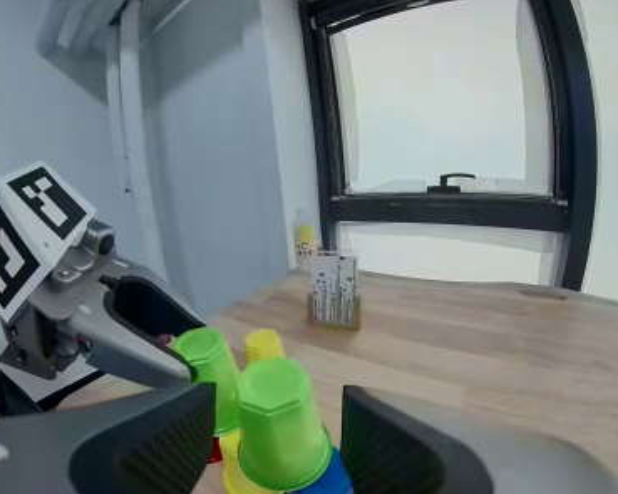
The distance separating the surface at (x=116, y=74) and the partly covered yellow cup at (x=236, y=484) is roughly 1.487 meters.
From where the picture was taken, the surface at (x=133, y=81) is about 0.838 meters away.
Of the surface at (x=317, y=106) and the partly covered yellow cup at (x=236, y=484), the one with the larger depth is the surface at (x=317, y=106).
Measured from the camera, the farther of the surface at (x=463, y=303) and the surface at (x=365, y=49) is the surface at (x=365, y=49).
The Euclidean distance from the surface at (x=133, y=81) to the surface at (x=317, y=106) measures 0.812 meters.
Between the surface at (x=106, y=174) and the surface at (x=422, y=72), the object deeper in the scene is the surface at (x=106, y=174).
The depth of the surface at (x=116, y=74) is 0.850 meters.
